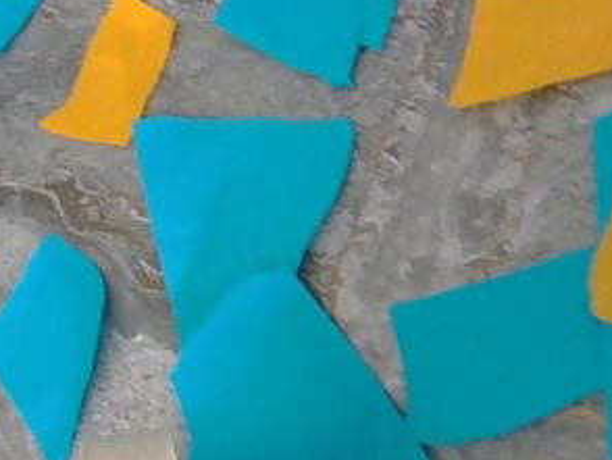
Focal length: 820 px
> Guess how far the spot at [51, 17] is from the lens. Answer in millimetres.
Looks like 303 mm.
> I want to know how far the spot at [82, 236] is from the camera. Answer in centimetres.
Somewhere near 27.2 cm.
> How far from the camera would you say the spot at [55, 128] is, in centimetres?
It's 28.6 cm away.
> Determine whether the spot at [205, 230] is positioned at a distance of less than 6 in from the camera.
nope
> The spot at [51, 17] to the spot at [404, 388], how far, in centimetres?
That's roughly 19.3 cm.
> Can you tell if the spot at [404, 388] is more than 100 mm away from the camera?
yep
